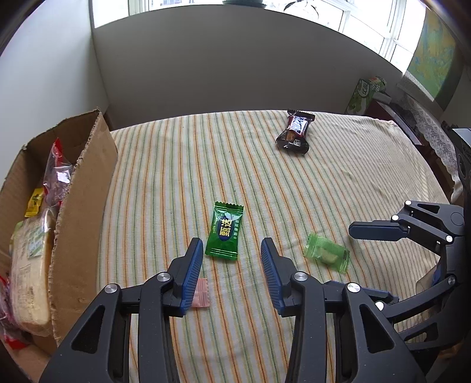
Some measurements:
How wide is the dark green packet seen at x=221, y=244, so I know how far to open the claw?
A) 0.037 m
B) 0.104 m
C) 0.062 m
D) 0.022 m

D) 0.022 m

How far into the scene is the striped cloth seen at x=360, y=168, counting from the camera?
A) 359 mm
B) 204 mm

B) 204 mm

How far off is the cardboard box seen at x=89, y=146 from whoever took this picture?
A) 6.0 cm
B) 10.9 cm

B) 10.9 cm

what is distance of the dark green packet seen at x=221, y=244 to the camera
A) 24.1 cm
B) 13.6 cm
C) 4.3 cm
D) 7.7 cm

B) 13.6 cm

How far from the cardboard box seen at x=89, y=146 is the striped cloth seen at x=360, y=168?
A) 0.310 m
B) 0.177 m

A) 0.310 m

